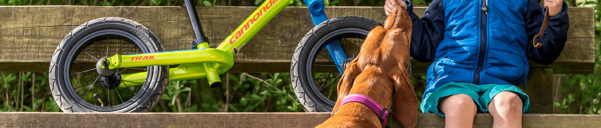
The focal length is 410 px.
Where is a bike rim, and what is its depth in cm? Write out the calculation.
Position in the image: (88, 64)
Opposite edges: (88, 108), (118, 31)
Size in the image = √((118 - 88)² + (108 - 31)²) = 83 px
Actual size ≈ 23.9 cm
Depth = focal length × actual size / size in the image = 410 × 23.9 / 83 = 118.1 cm
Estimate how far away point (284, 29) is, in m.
1.217
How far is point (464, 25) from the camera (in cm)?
93.6
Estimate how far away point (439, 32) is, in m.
0.977
